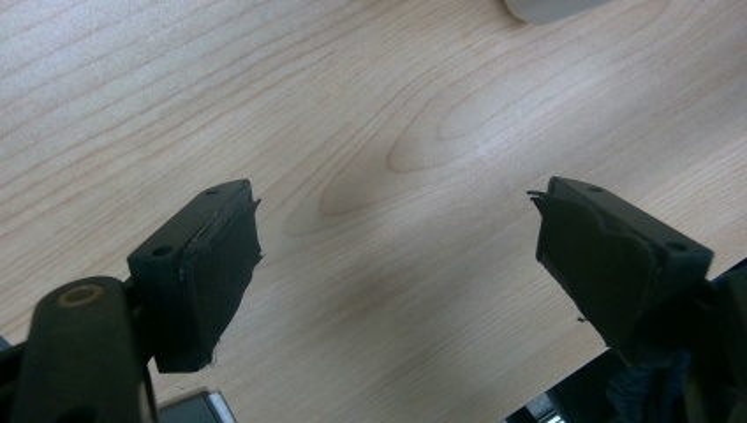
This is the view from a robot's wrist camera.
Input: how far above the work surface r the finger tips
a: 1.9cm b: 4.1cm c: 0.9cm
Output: b
